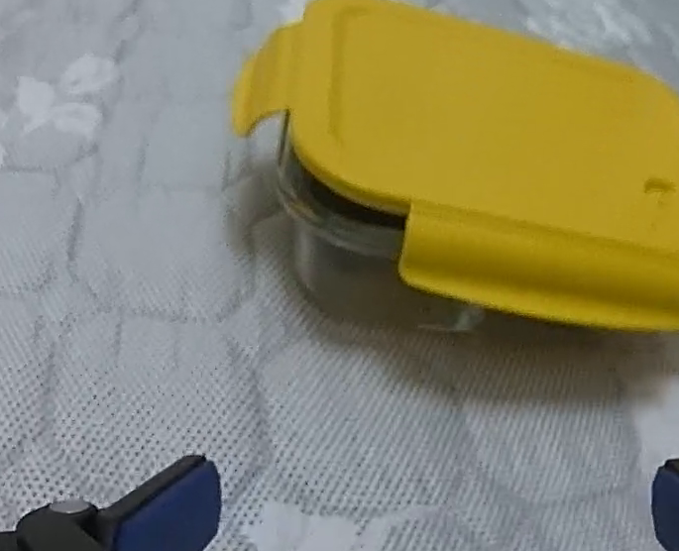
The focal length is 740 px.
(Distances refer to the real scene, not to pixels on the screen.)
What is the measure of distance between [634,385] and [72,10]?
373 mm

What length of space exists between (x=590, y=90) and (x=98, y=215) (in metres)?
0.217

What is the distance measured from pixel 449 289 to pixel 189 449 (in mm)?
94

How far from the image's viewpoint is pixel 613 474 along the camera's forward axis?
24.4 cm

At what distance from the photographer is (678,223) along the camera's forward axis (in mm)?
257

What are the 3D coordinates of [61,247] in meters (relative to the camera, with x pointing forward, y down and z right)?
(0.272, -0.011, -0.107)

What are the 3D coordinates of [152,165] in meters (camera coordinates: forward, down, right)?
(0.317, -0.048, -0.083)

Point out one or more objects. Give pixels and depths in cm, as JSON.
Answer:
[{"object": "yellow clip lid", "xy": [491, 149], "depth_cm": 25.9}]

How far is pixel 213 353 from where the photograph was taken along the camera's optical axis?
9.93 inches

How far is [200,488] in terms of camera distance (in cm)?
13.6

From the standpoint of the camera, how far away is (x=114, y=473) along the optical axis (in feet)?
0.692

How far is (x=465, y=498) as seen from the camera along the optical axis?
0.752 ft

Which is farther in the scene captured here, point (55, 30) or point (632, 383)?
point (55, 30)

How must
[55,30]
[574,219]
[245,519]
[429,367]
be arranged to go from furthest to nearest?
[55,30], [429,367], [574,219], [245,519]

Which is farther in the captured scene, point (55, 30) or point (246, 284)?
point (55, 30)

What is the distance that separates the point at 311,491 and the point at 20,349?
10.9cm

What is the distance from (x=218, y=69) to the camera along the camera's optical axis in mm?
387

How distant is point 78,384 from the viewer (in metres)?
0.231
